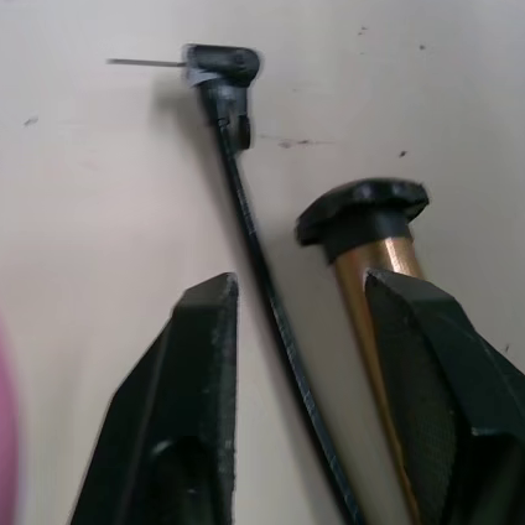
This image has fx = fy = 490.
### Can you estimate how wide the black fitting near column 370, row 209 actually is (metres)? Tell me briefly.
Measured across, the black fitting near column 370, row 209 comes to 0.019 metres.

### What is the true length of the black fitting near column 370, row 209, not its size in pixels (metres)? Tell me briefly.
The actual length of the black fitting near column 370, row 209 is close to 0.044 metres.

